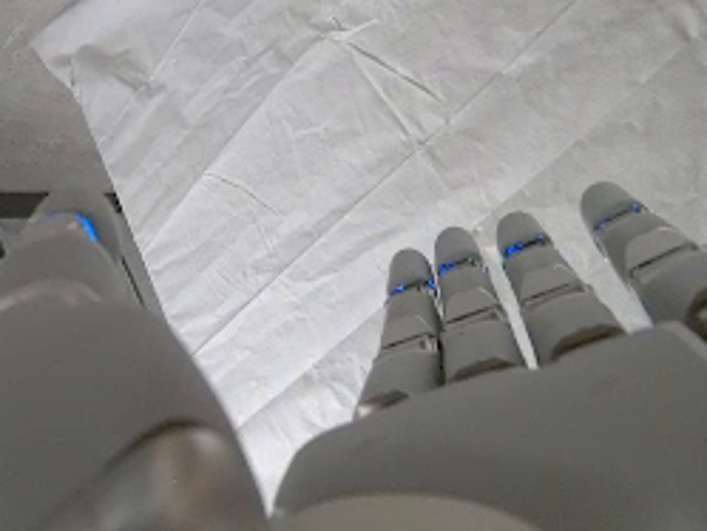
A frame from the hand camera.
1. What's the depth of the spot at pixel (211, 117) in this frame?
The depth is 0.939 m.
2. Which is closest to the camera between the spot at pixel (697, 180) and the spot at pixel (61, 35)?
The spot at pixel (697, 180) is nearer the lens.
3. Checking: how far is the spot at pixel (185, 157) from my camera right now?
It's roughly 0.969 m from the lens.
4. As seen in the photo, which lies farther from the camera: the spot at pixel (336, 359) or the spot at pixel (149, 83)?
The farther one is the spot at pixel (149, 83).
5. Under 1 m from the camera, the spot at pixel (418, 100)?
Yes.
